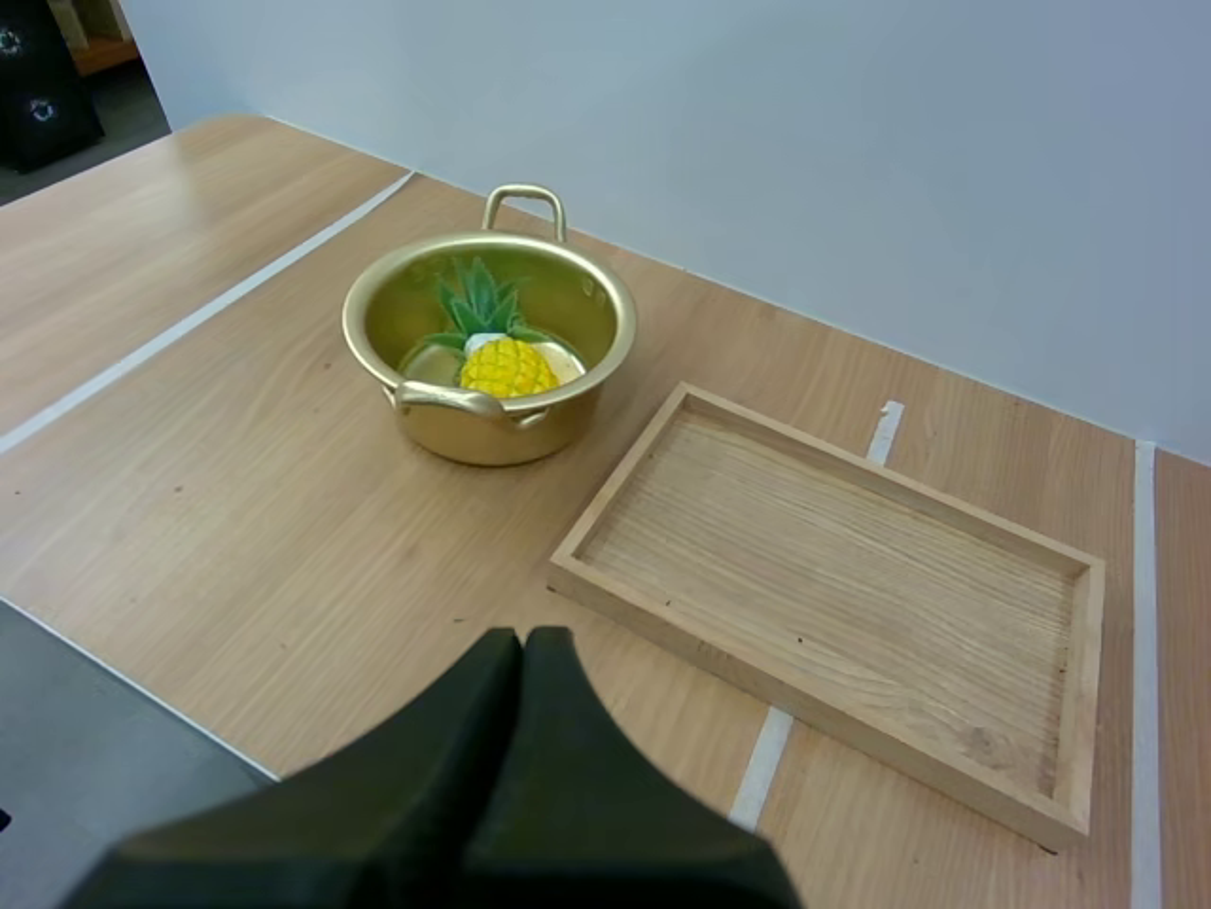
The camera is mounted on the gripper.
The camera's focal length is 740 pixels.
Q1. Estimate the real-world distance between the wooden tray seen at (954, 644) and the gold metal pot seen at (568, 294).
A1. Roughly 12.1 inches in a straight line.

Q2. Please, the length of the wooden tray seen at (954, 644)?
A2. I'd say 10.2 inches.

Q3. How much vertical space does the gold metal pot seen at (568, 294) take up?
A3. Its top is 3.6 inches up.

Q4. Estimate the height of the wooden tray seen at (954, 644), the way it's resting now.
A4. Its top is 1.0 inches up.

